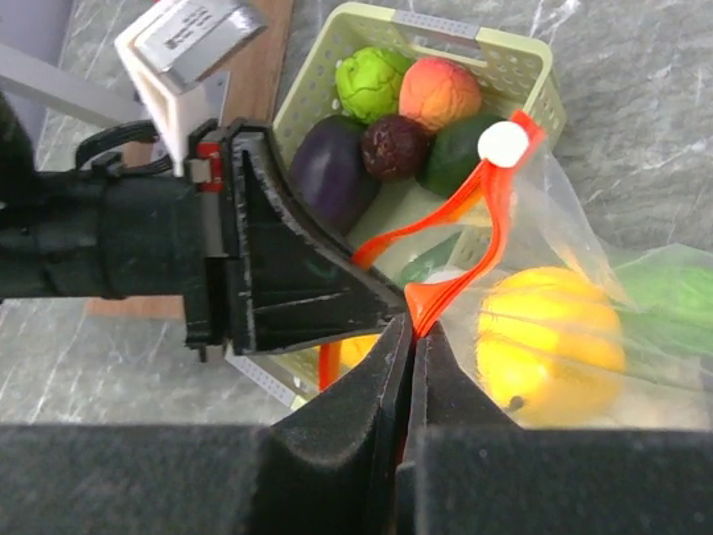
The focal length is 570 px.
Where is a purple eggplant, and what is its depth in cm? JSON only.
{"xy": [330, 165], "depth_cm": 45.2}
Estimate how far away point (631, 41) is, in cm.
44.0
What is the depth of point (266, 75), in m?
0.599
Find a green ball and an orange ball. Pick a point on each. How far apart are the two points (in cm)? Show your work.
Green ball: at (370, 81), depth ~ 46.1 cm
Orange ball: at (439, 91), depth ~ 43.5 cm
Offset in the image plane ~ 5.8 cm
Depth offset = 46.1 - 43.5 = 2.6 cm
Distance = sqrt(offset in the image plane**2 + depth offset**2) = sqrt(5.8**2 + 2.6**2) = 6.4 cm
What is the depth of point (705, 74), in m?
0.409
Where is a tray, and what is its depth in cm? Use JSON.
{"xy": [449, 29], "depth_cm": 41.2}
